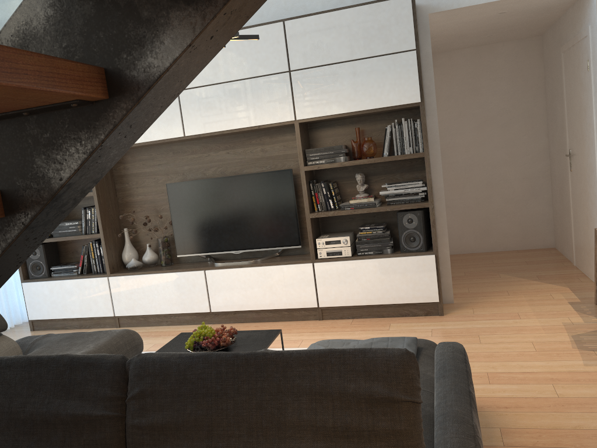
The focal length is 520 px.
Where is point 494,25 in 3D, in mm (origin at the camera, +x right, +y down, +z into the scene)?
(1858, -1880, 4912)

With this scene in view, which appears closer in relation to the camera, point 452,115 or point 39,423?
point 39,423

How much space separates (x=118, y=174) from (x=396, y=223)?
2722mm

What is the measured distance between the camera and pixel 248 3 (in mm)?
822

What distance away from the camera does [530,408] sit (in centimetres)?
260

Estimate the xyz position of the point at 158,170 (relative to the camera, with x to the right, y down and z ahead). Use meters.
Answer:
(-1.33, -0.52, 4.94)

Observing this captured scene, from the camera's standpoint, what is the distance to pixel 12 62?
0.66 metres

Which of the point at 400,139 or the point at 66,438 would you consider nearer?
the point at 66,438

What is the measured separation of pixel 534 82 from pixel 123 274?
16.0 ft

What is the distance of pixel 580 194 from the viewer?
4731 millimetres

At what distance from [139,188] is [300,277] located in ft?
6.11

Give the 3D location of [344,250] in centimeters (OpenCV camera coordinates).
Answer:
(38, 22, 429)

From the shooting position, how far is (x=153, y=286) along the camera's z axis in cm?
476

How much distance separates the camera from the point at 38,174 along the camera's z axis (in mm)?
907

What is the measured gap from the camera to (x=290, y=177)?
4.48 metres

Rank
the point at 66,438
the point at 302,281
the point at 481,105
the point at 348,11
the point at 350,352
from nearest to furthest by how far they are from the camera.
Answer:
the point at 350,352 → the point at 66,438 → the point at 348,11 → the point at 302,281 → the point at 481,105

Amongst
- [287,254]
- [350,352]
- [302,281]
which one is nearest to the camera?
[350,352]

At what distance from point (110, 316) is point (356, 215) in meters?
2.52

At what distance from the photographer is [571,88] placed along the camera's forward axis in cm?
472

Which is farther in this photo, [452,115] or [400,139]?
[452,115]

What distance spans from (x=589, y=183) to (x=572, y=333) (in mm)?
1575

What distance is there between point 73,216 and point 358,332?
316cm

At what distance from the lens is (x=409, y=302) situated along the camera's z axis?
4.18m
